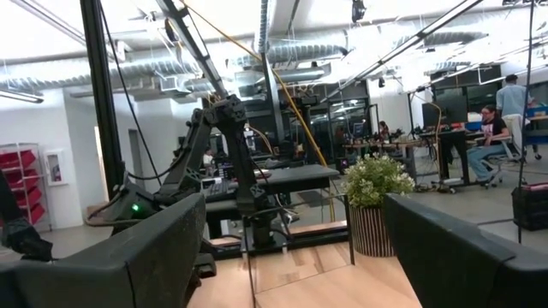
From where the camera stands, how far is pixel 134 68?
13.727ft

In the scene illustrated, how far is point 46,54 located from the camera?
156.16 inches

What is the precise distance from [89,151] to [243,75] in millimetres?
2991

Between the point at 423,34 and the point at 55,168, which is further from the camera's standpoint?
the point at 55,168

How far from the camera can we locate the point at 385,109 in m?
5.086

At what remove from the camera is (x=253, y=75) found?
497.7 centimetres

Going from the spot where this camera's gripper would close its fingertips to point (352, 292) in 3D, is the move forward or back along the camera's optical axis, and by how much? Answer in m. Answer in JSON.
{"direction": "forward", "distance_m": 0.319}

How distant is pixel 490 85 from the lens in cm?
470.3

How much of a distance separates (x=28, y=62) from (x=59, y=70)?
1.522 feet

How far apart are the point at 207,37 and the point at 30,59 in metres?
2.697

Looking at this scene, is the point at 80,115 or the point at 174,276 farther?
the point at 80,115

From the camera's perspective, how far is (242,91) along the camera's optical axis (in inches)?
195.59

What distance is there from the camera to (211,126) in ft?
2.102

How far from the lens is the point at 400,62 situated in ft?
16.486

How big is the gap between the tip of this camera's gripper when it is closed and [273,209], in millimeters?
657

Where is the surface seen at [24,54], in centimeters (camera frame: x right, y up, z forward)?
(-348.3, 142.7, 389.1)

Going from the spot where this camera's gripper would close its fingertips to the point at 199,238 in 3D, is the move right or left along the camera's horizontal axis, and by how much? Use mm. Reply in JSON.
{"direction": "left", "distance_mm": 36}

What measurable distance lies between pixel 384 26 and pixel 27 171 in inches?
239.58

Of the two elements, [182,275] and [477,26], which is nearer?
[182,275]

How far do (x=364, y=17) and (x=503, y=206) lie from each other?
9.915 ft

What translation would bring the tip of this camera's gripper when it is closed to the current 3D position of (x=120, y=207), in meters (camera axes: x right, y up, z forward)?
(-0.259, -0.067, 0.346)

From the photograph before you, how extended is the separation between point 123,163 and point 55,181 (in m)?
4.896

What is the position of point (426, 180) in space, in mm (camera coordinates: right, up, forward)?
(2437, -401, 4341)

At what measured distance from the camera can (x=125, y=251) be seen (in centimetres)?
6.1

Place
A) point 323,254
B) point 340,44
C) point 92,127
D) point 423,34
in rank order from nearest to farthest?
point 323,254
point 423,34
point 340,44
point 92,127

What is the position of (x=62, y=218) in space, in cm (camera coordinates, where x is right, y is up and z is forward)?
(-342.9, -104.0, 453.1)

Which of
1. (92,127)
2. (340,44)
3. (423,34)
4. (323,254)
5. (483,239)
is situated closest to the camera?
(483,239)
